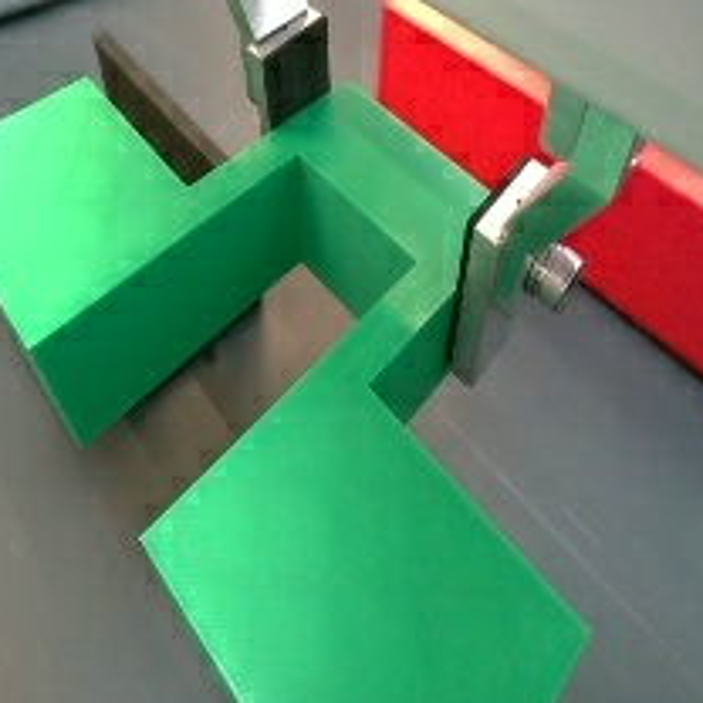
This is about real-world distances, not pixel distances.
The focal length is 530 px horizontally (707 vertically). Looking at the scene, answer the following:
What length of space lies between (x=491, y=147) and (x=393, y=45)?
6.9cm

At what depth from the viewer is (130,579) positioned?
0.17 m

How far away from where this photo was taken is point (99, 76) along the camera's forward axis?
330 millimetres

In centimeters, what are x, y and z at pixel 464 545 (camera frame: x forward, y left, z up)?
(9.6, -2.1, -2.7)

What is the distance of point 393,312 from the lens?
12.2cm

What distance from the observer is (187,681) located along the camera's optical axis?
16.0cm

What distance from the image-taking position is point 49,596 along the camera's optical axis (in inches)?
6.71

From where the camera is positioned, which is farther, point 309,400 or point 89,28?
point 89,28

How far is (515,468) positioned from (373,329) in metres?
0.11

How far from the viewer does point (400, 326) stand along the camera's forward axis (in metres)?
0.12

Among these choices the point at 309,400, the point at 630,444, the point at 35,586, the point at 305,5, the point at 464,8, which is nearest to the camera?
the point at 464,8

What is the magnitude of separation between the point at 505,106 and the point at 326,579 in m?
0.21

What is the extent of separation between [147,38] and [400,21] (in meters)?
0.18

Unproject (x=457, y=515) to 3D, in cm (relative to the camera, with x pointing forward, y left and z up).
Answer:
(9.9, -2.0, -2.3)

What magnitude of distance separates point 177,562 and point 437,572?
46mm

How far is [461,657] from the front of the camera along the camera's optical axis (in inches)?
3.44

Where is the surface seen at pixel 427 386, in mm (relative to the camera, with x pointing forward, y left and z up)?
(138, -20, -7)

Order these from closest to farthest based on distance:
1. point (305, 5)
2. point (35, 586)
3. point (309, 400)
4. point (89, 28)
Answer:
point (309, 400)
point (305, 5)
point (35, 586)
point (89, 28)

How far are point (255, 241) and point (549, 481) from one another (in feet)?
0.43

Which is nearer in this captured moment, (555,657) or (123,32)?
(555,657)

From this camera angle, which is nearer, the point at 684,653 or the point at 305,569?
the point at 305,569

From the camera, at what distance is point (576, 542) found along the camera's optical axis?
0.19 meters

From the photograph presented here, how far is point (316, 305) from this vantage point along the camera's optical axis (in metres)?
0.24
